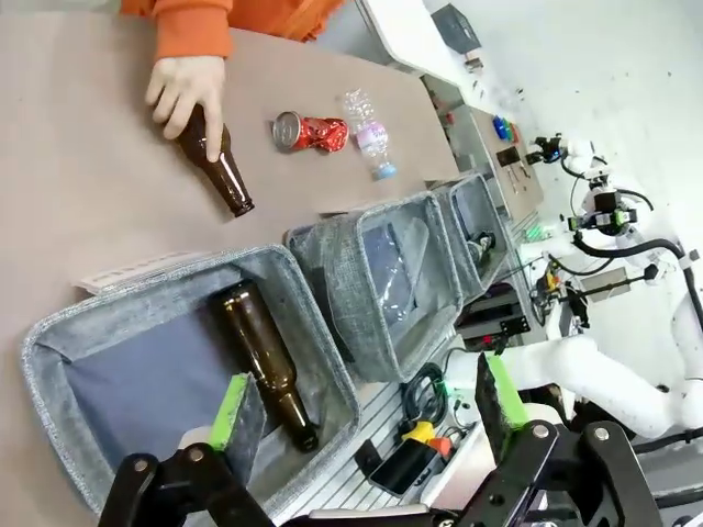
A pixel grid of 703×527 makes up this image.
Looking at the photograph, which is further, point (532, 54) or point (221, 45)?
point (532, 54)

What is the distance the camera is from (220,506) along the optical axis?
0.250 feet

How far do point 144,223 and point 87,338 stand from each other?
13.4 centimetres

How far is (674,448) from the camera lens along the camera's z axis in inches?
98.08

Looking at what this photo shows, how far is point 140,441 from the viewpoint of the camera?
0.302m

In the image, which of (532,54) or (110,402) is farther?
(532,54)

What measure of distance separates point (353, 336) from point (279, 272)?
125mm

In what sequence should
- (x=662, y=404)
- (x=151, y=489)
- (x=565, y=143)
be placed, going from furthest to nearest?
(x=565, y=143) → (x=662, y=404) → (x=151, y=489)

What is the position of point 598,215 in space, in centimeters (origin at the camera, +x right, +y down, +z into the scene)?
(48.8, -10.6, 68.0)

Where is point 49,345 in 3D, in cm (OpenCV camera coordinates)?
(-24.2, 6.1, 25.1)

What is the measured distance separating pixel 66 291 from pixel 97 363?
70 mm

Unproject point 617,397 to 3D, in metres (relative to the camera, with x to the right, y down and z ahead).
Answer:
(0.577, 0.279, 0.696)

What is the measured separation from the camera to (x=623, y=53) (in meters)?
2.267

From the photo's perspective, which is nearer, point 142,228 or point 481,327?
point 142,228

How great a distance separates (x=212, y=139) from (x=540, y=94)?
3.156 metres

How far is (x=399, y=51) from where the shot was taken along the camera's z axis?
1.026 metres

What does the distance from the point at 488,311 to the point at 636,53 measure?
243.1 centimetres

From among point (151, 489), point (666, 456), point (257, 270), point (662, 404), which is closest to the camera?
point (151, 489)

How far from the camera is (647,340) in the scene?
2685 millimetres

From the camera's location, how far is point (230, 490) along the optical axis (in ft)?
0.267

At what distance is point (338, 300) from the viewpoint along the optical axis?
0.468 metres

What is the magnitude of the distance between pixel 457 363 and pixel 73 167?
3.027 feet

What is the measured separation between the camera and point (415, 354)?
0.545 m
